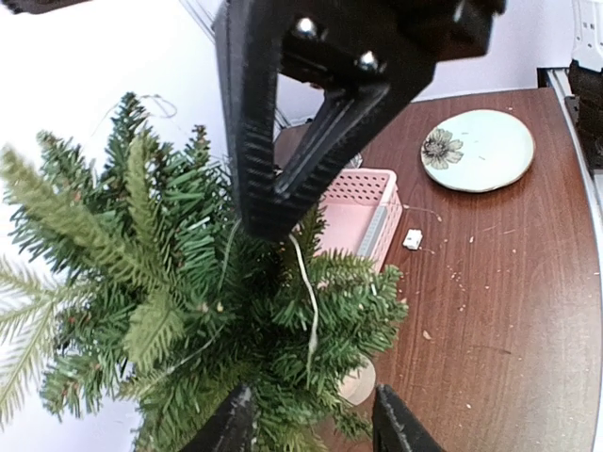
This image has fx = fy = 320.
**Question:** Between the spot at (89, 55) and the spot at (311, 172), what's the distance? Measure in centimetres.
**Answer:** roughly 64.9 cm

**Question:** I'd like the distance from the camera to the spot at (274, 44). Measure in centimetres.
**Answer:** roughly 7.0 cm

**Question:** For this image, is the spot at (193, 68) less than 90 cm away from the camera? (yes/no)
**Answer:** yes

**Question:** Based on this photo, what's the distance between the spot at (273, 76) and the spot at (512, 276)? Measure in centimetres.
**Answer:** roughly 39.1 cm

